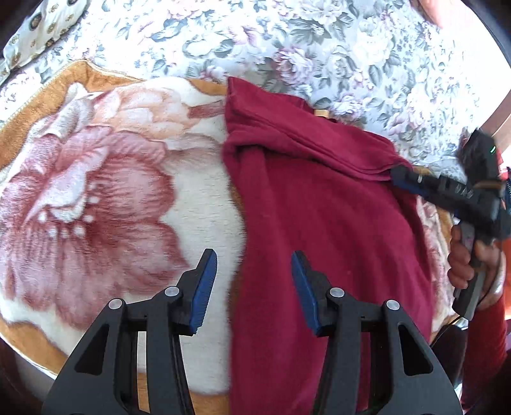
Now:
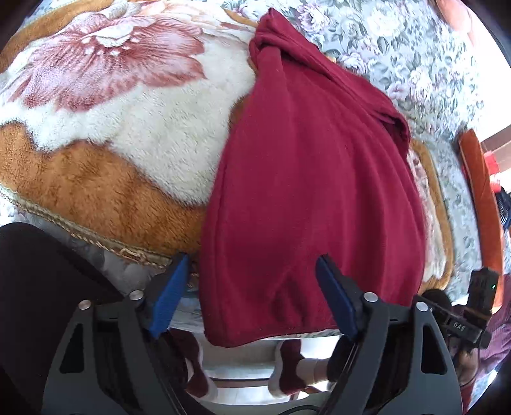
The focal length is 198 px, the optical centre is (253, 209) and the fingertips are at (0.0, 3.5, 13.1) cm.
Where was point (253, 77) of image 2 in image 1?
[240, 225]
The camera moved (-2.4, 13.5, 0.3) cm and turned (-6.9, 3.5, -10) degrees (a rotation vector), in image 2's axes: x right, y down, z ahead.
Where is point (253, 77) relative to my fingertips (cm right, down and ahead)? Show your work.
Same point in image 1: (240, 225)
Lens distortion: too large to triangulate
Estimated depth ≈ 18.2 cm
Right of the camera ≈ 0.0 cm
Down from the camera ≈ -14.5 cm
Offset = (right, down, depth) − fingertips = (0.0, -14.5, 18.2) − (0.0, 3.5, 13.1) = (0.0, -18.0, 5.1) cm
If I closed now, would that point be between the fingertips? no
